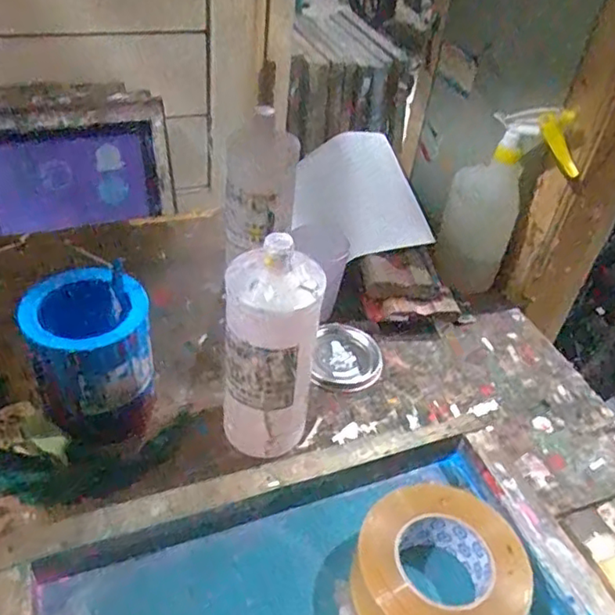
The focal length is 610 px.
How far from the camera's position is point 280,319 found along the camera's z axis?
0.48 metres

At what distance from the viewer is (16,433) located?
1.874 feet

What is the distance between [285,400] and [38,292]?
24.2cm

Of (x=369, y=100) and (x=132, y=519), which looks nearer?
(x=132, y=519)

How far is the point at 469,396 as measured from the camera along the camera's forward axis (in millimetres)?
698

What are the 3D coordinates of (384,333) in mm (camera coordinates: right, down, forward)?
(94, 32, 746)

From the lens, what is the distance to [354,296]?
738mm

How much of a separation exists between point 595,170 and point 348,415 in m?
0.40

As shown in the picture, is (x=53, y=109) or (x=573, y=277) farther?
(x=53, y=109)

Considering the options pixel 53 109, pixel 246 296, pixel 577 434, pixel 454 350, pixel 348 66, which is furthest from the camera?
pixel 348 66

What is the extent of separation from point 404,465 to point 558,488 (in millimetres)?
161

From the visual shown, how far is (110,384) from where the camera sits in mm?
563

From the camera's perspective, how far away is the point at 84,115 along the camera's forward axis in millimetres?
1387

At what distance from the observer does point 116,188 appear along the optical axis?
1453 millimetres

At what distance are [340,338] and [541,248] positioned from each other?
27.7 centimetres

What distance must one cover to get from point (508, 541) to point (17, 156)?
1.26 metres

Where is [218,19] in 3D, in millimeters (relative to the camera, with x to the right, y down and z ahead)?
(-207, -670, 1426)

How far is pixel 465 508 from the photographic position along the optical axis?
52.7cm

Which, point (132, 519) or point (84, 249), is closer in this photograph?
point (132, 519)

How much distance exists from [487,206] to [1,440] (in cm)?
59.1

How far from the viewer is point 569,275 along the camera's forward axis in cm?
80.9

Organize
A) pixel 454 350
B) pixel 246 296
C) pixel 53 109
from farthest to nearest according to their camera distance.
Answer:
pixel 53 109 > pixel 454 350 > pixel 246 296

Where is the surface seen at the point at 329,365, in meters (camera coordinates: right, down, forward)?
(0.025, 0.066, 0.707)
